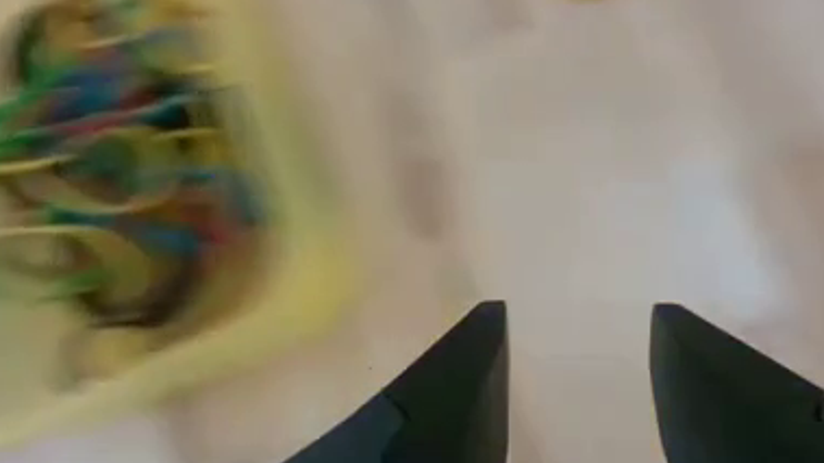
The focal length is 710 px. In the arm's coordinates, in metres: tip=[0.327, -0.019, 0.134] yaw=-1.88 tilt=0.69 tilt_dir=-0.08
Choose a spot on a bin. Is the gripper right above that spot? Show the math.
Bin: pixel (305, 257)
Where the gripper would land: (623, 390)
Gap right in the picture ≈ -0.110 m
Gap up in the picture ≈ 0.047 m
Picture right, in the arm's axes = (cos(yaw), sin(yaw)) = (cos(-1.88), sin(-1.88)) = (-0.304, -0.953)
Picture up, in the arm's axes = (-sin(yaw), cos(yaw)) = (0.953, -0.304)
Move = gap right × picture right + gap up × picture up = -0.110 × (-0.304, -0.953) + 0.047 × (0.953, -0.304) = (0.078, 0.091) m
Goal = tip + move = (0.327, -0.019) + (0.078, 0.091) = (0.405, 0.072) m
Distance to move = √(0.078² + 0.091²) = 0.120 m
Lined up (within 0.02 m)? 0.120 ≥ 0.02, so no
